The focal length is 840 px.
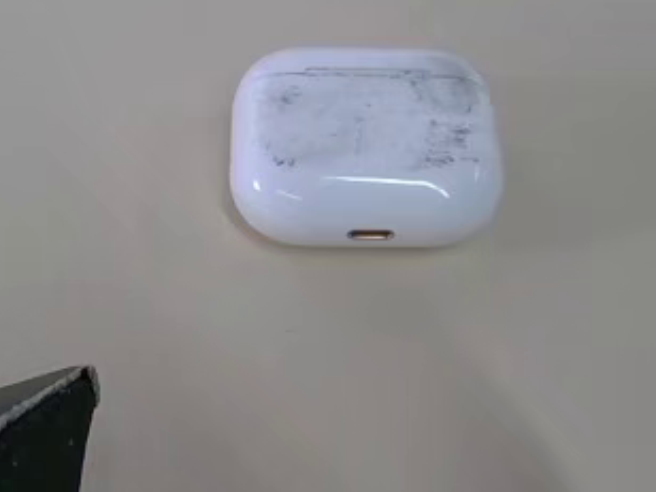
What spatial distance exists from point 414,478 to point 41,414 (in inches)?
2.51

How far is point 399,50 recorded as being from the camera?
16.8 cm

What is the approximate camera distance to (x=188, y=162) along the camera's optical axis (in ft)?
0.53

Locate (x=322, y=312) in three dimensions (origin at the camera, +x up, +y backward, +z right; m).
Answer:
(-0.011, -0.143, -0.001)

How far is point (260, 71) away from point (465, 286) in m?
0.06

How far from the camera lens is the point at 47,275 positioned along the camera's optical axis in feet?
0.47

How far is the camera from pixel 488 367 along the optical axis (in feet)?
0.45

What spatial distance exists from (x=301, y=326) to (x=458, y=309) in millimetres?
27

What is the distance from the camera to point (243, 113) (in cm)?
15.8

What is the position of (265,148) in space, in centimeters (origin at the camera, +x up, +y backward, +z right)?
(1.7, -15.1, -1.1)

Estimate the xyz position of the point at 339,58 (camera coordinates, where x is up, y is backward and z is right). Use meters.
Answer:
(0.035, -0.164, 0.002)

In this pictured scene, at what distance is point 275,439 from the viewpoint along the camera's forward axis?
12.7 cm

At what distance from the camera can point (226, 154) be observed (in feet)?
0.54

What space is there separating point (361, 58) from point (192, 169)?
0.04 m

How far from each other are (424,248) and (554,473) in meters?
0.05

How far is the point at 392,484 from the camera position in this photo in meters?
0.12

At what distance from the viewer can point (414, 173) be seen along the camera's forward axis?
0.485 ft
